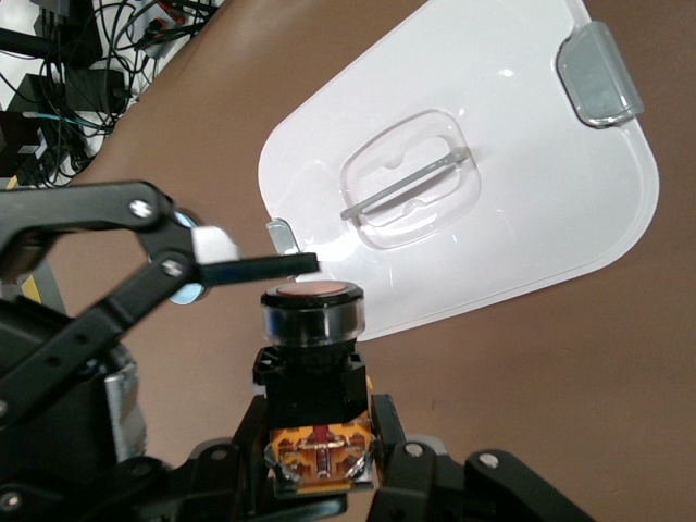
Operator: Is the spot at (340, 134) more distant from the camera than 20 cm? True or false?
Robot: true
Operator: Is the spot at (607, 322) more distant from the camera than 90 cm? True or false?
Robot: false
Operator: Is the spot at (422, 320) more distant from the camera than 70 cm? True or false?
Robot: false
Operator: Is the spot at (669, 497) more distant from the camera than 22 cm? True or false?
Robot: true
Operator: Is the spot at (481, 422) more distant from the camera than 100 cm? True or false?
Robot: false
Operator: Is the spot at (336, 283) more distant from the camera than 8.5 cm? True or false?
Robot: true
